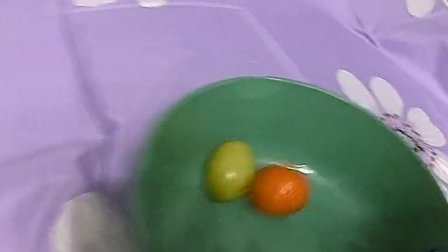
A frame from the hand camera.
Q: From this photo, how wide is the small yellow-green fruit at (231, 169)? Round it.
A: 4 cm
